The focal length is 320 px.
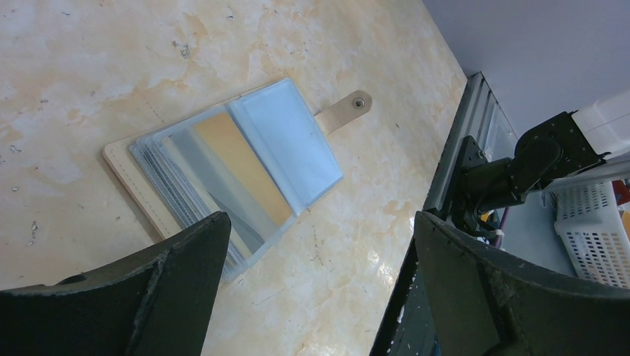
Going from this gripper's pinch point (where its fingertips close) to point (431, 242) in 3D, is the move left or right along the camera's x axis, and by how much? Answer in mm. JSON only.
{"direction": "right", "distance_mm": 43}

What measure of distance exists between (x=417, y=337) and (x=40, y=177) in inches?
12.41

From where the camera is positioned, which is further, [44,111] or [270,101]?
[270,101]

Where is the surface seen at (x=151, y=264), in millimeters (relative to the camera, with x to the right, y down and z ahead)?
(-45, 23, 85)

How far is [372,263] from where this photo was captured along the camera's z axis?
293 millimetres

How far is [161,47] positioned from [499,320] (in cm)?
23.3

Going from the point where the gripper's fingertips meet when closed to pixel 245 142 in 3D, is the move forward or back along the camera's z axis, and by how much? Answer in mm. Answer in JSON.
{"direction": "forward", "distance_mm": 72}

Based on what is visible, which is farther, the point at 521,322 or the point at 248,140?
the point at 248,140

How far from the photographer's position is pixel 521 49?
0.583m

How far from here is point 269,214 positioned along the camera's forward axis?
0.705 feet

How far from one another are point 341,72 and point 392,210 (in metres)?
0.154

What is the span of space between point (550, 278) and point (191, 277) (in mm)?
102

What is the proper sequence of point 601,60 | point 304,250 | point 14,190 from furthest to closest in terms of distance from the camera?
point 601,60, point 304,250, point 14,190

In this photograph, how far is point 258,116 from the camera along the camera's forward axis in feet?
0.780

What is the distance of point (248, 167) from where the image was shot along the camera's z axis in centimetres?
21.5

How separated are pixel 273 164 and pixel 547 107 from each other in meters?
0.632

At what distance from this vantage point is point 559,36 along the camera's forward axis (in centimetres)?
54.5

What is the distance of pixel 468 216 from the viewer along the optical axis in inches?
15.99

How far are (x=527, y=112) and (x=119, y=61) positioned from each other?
2.336 ft

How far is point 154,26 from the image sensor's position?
211 millimetres

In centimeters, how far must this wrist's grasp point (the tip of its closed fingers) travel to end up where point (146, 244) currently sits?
10.1

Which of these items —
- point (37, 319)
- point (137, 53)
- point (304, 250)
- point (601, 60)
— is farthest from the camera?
point (601, 60)

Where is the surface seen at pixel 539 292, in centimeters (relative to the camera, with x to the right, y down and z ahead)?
(4.3, 2.2, 6.2)

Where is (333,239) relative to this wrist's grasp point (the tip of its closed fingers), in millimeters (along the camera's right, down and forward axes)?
(11, 32, 120)

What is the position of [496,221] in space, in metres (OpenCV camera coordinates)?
(0.267, 0.066, 0.483)

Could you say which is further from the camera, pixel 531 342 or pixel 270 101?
pixel 270 101

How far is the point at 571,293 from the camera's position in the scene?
5.7cm
